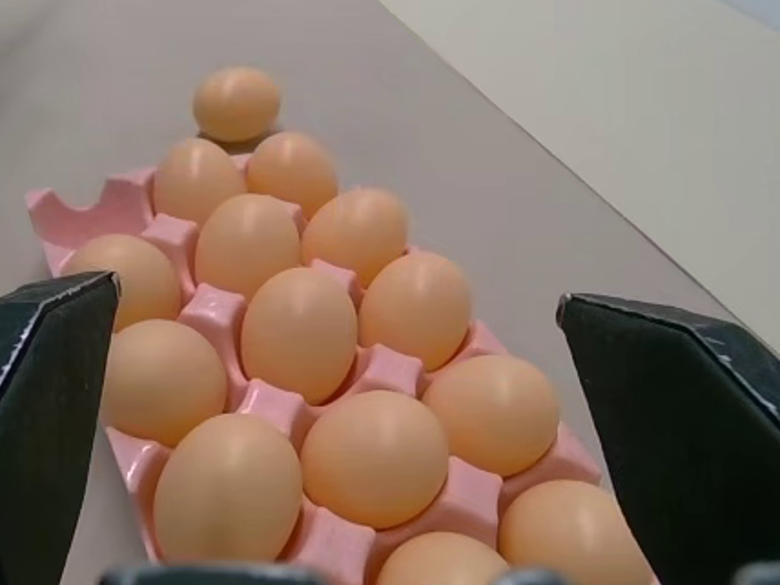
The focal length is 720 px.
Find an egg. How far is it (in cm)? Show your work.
Pixel: (378, 447)
Edge pixels: (314, 426), (439, 489)
Size in the image = sqrt((439 - 314)^2 + (489 - 426)^2) = 140 px
True size ≈ 3.9 cm
Depth = focal length * true size / size in the image = 720 * 3.9 / 140 = 20.1 cm
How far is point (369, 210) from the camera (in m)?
0.287
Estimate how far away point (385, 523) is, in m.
0.200
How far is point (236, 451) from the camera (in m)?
0.189
